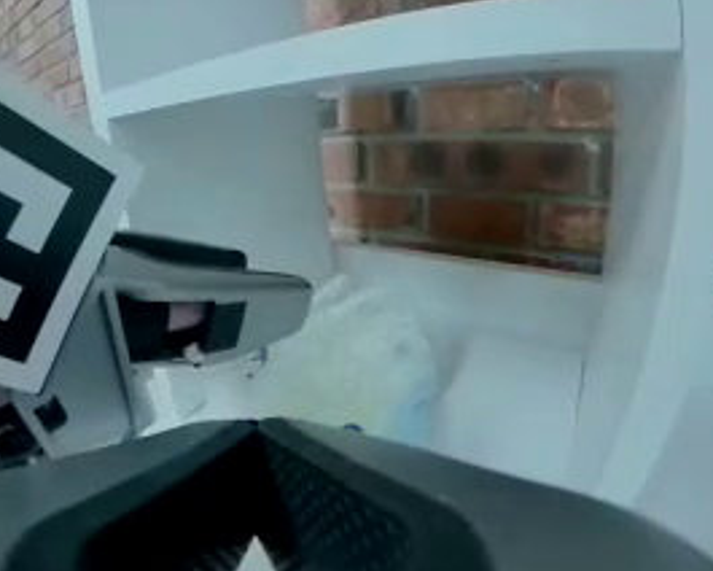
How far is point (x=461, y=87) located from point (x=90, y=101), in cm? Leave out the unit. 34.9
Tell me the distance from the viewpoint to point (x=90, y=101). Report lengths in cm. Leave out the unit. 19.3
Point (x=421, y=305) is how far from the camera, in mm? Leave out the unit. 423
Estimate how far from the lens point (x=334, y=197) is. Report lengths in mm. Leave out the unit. 519
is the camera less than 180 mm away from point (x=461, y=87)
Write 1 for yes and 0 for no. 0
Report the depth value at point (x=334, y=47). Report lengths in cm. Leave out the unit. 11.5
